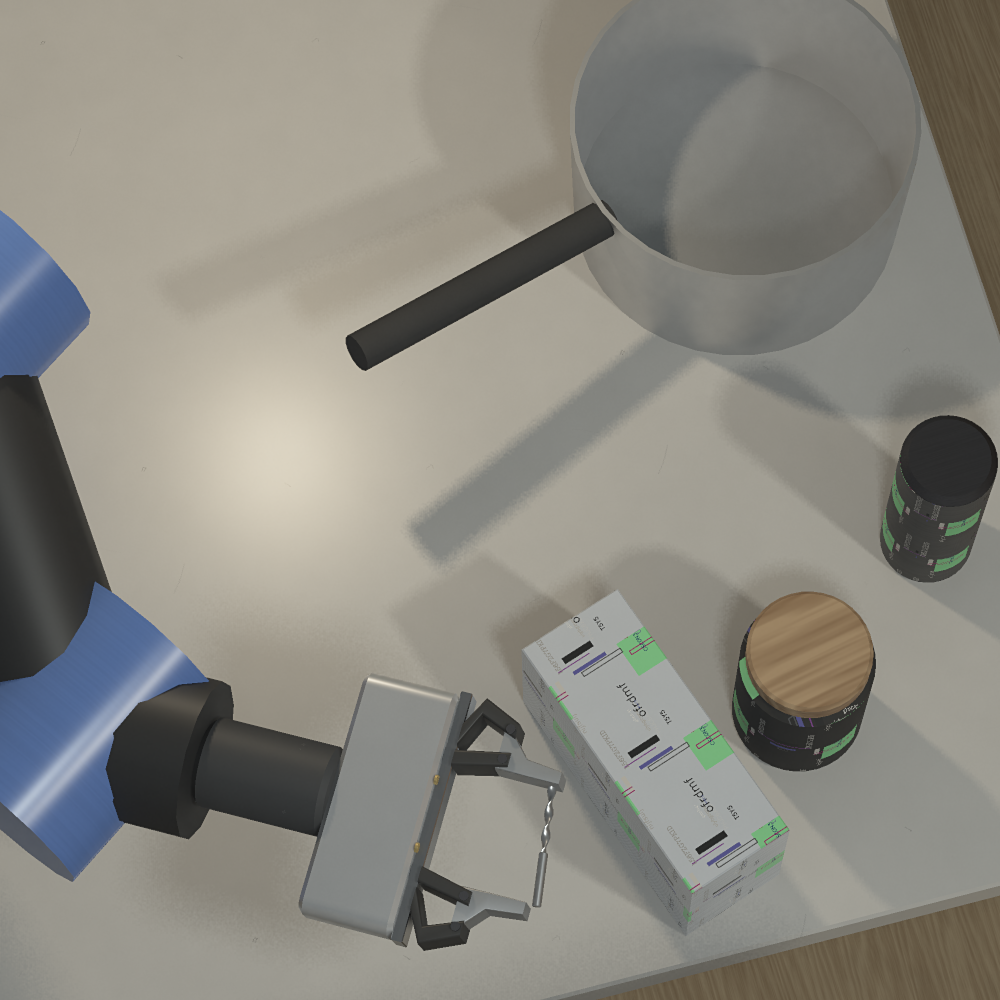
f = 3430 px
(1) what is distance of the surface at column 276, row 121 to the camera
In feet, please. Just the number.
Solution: 6.8
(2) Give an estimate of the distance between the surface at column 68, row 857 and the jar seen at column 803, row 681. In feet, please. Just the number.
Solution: 1.4
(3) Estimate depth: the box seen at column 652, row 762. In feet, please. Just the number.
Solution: 6.0
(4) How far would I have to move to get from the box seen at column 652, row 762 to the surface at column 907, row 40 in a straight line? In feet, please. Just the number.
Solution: 3.7
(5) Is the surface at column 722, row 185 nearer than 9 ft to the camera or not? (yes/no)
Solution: Yes.
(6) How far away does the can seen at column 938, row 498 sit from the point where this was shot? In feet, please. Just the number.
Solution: 6.1
